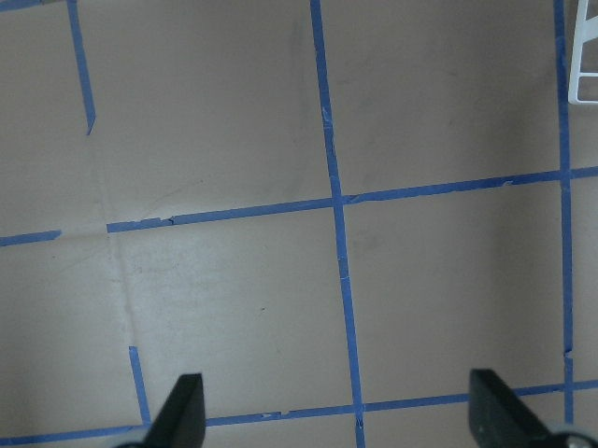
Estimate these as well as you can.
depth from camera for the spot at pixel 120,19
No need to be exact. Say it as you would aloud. forty-four centimetres
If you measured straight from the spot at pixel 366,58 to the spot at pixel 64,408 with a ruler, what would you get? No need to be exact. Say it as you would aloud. fifty-two centimetres
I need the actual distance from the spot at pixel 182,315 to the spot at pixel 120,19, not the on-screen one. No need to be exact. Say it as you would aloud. thirty-two centimetres
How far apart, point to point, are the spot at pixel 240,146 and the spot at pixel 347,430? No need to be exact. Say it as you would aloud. thirty-four centimetres
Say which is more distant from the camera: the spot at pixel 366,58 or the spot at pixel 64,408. the spot at pixel 64,408
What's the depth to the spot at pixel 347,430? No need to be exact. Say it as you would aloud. fifty centimetres
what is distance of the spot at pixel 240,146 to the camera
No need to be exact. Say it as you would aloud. forty-six centimetres
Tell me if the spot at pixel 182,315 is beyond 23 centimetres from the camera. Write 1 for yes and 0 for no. 1
